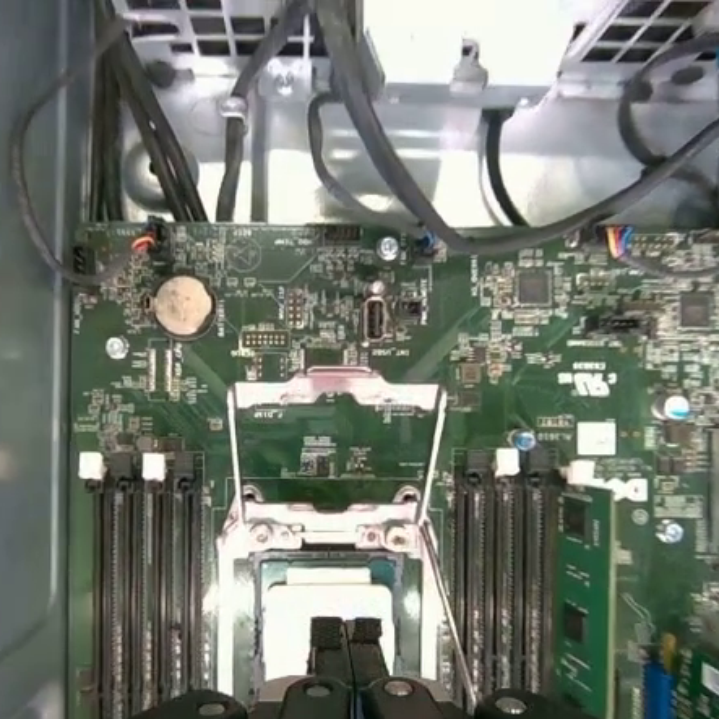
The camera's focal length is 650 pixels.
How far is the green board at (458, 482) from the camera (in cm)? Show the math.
Physical size ≈ 22.3 cm
Edge pixels: (72, 482), (708, 482)
Size in pixels = 708 - 72 = 636 px
Depth = focal length * physical size / size in pixels = 650 * 22.3 / 636 = 22.8 cm
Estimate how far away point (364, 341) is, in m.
0.22
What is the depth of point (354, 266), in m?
0.23
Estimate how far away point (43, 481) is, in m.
0.21
